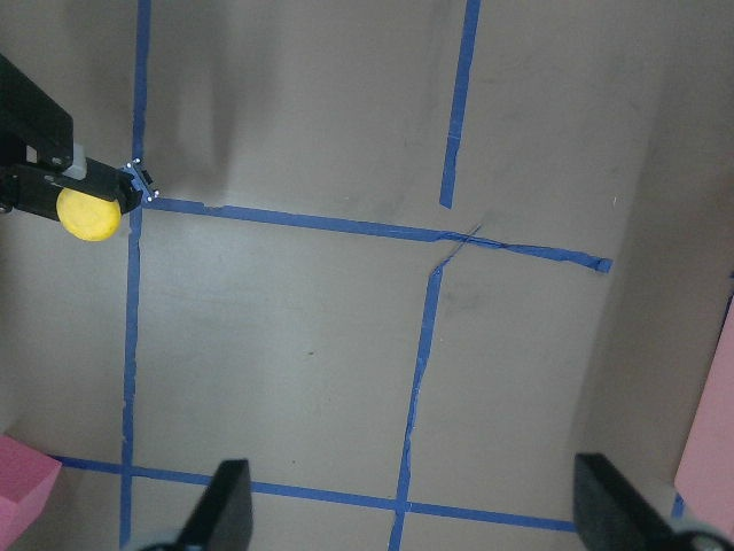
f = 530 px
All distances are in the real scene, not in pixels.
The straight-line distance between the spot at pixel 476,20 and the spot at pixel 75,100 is 310 mm.
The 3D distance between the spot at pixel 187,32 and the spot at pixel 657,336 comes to 435 mm.
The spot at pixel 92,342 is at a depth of 448 mm.
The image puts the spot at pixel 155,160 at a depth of 416 mm.
